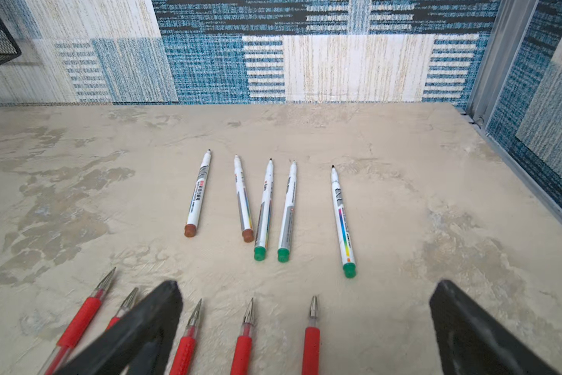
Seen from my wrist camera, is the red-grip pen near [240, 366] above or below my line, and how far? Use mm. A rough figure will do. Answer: 101 millimetres down
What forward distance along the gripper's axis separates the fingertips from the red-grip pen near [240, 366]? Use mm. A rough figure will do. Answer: approx. 29 millimetres
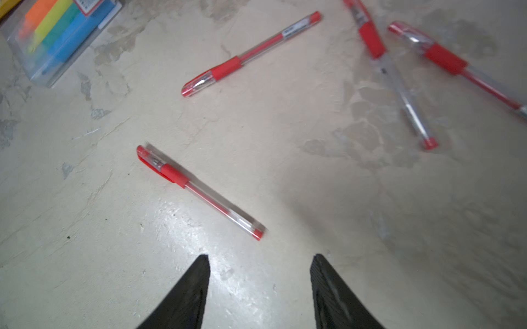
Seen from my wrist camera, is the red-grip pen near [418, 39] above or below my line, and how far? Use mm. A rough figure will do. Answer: 105 millimetres up
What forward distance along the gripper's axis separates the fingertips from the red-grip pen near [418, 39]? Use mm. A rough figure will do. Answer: approx. 124 millimetres
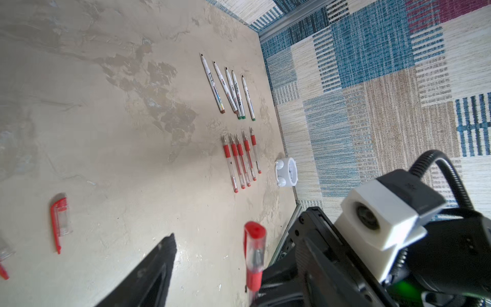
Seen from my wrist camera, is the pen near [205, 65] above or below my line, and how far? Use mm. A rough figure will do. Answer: 70 millimetres up
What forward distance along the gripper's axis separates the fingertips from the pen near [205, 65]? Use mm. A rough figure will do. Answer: approx. 380 millimetres
